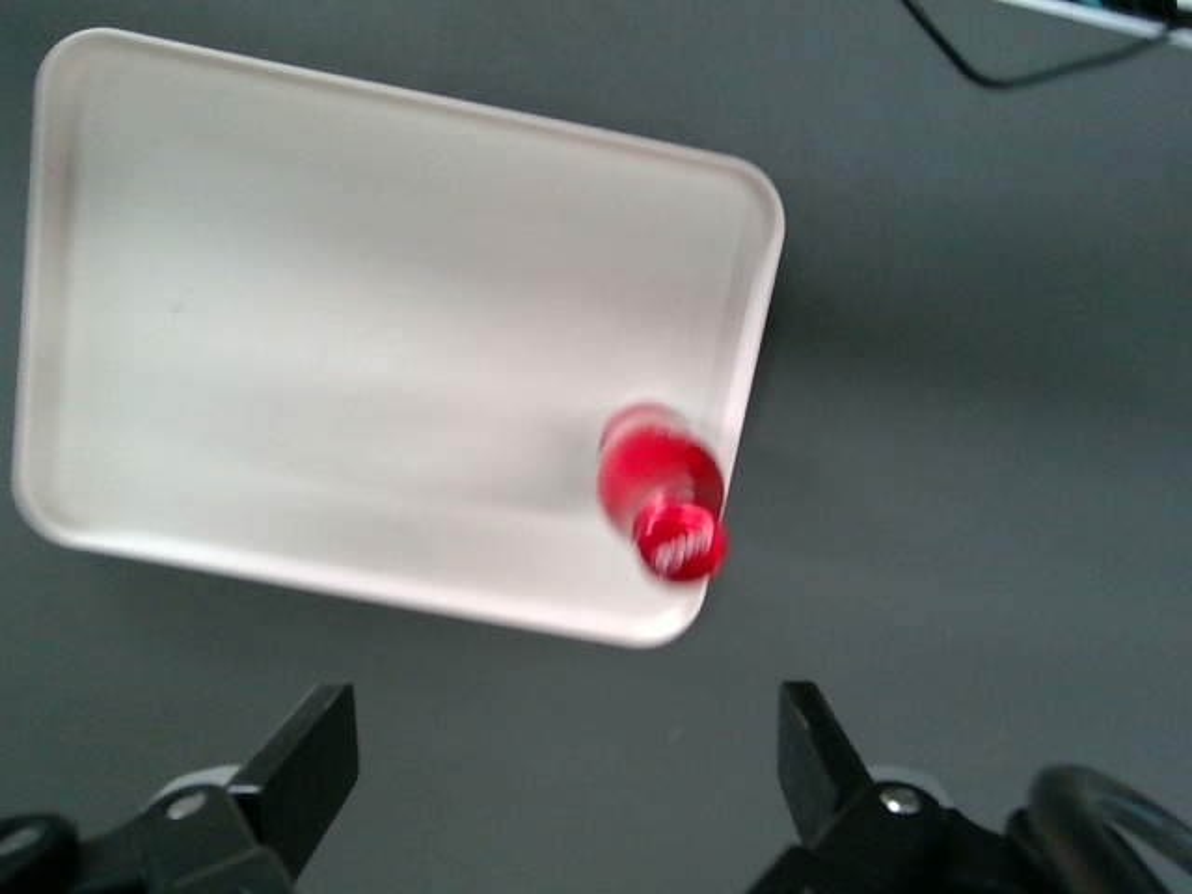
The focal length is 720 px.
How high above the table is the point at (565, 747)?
0.0 inches

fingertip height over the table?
9.4 inches

